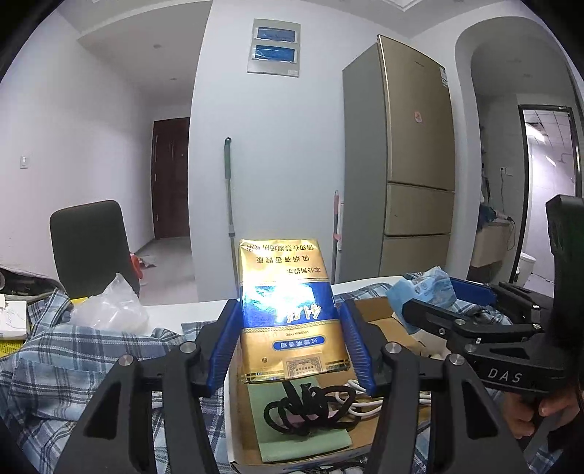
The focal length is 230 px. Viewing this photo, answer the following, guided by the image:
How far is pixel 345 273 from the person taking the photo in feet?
4.735

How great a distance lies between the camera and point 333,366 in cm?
9.9

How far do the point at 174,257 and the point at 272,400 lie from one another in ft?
9.927

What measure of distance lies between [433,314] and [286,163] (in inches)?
49.79

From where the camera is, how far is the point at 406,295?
149 mm

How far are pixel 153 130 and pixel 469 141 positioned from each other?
14.311ft

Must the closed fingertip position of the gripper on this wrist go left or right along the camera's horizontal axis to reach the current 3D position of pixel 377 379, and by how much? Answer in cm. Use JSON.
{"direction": "right", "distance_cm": 3.1}

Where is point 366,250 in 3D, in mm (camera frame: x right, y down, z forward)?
(403, 23, 1168)

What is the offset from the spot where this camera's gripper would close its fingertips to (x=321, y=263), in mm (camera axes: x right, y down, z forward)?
(19, -24, 7)

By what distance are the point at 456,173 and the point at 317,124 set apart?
1017 mm

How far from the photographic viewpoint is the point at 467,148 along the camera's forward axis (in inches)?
41.95

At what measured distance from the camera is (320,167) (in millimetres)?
1319

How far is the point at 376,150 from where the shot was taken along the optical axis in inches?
38.75

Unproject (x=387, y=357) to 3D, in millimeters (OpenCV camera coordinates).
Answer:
(36, 42, 71)

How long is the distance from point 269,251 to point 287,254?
0.45 inches

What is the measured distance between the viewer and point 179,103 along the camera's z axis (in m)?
2.971

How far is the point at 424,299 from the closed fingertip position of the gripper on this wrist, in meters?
0.099

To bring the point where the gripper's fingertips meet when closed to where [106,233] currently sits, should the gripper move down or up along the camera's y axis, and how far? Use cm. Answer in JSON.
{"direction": "up", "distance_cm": 8.6}

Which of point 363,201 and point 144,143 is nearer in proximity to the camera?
point 363,201

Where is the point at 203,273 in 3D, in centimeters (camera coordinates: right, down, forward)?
(-54.6, 17.0, 130.5)

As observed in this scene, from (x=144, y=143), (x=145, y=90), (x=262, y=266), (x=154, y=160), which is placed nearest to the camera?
(x=262, y=266)

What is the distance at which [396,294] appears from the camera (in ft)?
0.512

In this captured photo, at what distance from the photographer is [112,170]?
1927 millimetres

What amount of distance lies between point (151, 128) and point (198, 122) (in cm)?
306.1

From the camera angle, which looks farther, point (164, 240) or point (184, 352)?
point (164, 240)

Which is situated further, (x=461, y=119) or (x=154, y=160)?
(x=154, y=160)

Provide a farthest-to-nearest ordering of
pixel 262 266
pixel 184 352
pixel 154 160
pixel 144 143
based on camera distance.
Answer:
1. pixel 154 160
2. pixel 144 143
3. pixel 262 266
4. pixel 184 352
